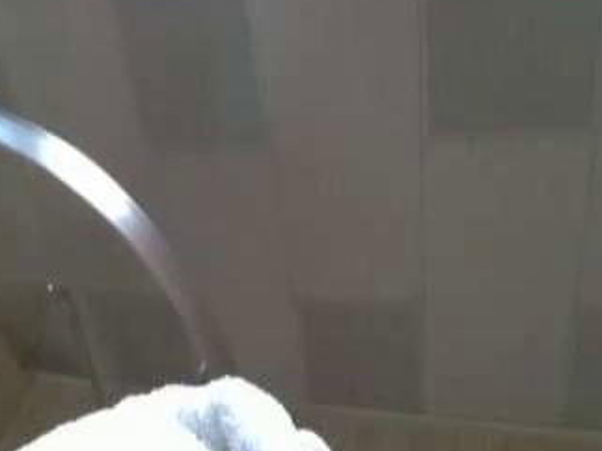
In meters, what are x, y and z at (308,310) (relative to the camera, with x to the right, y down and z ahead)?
(0.011, 0.113, 1.073)

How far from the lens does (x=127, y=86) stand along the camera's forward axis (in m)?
1.05

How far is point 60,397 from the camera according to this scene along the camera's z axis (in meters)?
1.40

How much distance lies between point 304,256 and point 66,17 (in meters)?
0.51

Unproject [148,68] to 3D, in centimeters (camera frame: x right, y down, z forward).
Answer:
(-26.3, -20.1, 102.9)

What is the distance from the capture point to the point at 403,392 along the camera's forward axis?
1.10 meters

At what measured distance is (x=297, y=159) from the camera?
3.272 ft

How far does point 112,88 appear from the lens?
1.06 metres

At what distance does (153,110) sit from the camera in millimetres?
1055

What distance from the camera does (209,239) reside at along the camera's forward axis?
3.617 ft

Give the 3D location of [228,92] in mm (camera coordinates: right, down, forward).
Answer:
(-120, -161, 991)

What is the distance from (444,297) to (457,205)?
0.13 meters

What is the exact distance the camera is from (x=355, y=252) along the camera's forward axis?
1.03 m

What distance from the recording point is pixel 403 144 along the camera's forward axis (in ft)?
3.07
